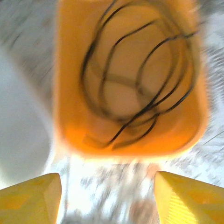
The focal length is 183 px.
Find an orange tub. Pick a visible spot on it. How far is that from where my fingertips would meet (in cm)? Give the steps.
Where the fingertips would meet: pixel (107, 181), depth ~ 9.3 cm
Orange tub: pixel (132, 147), depth ~ 23.6 cm
Forward = object depth - fingertip depth = 23.6 - 9.3 = 14.3 cm
Right of the fingertips ~ 3.4 cm
Down from the fingertips ~ 1.0 cm
Straight-line distance = sqrt(forward**2 + right**2 + down**2) = sqrt(14.3**2 + 3.4**2 + 1.0**2) = 14.7 cm
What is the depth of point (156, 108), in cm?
24.4
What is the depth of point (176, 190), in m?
0.070
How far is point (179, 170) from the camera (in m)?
0.229
